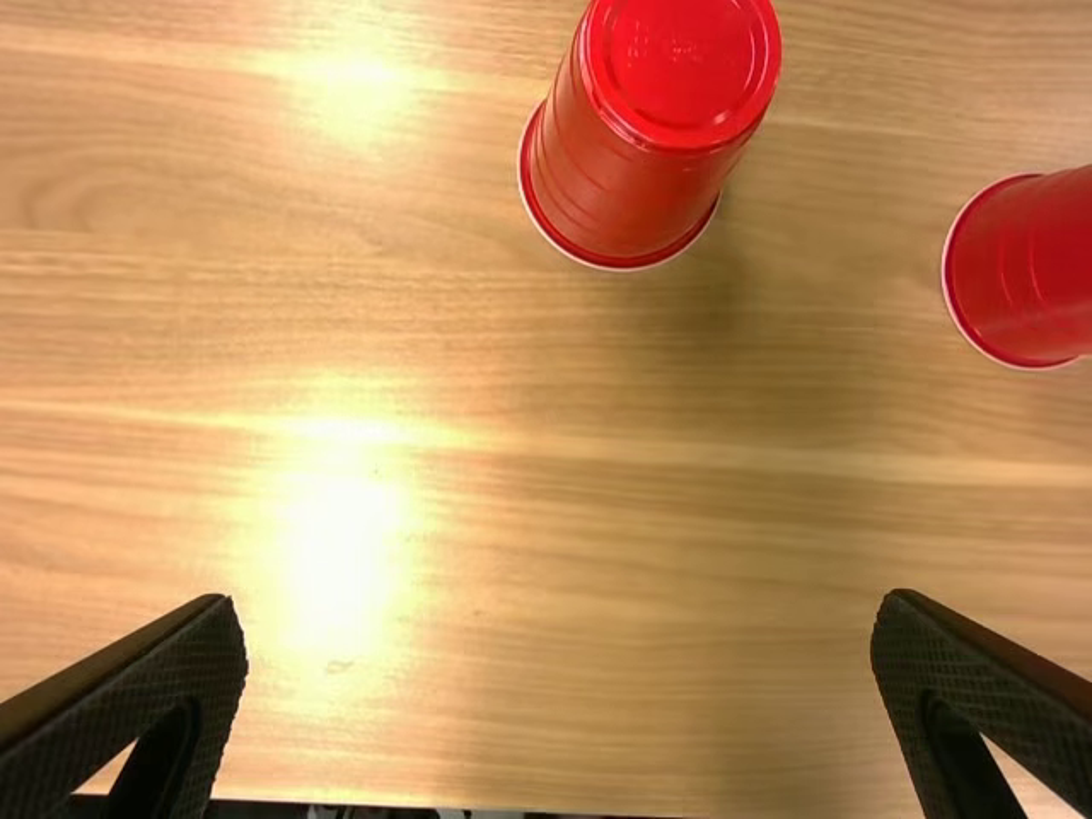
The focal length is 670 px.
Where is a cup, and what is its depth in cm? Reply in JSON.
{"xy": [654, 106], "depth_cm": 20.1}
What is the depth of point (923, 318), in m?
0.327
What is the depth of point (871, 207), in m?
0.323
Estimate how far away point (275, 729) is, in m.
0.312
